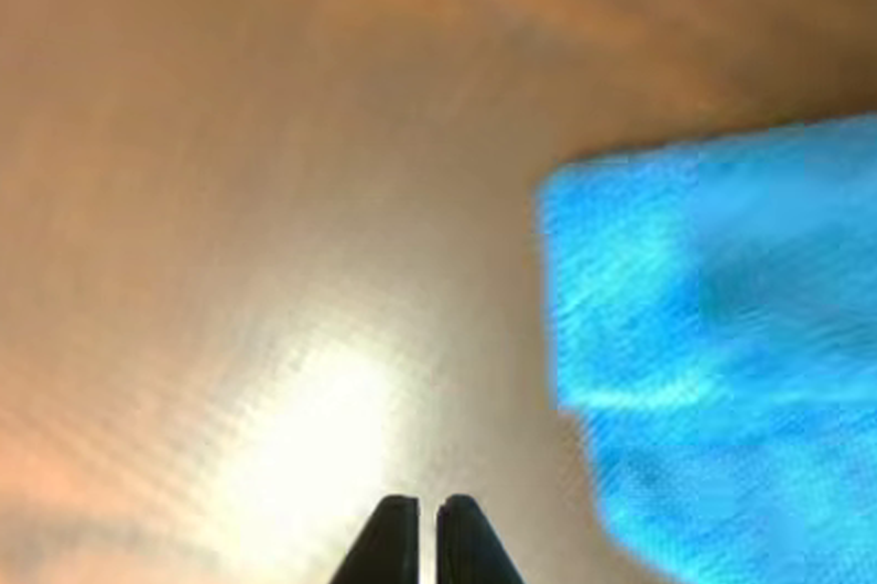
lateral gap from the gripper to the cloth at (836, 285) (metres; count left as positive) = -0.100
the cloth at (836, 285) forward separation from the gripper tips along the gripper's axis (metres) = 0.083
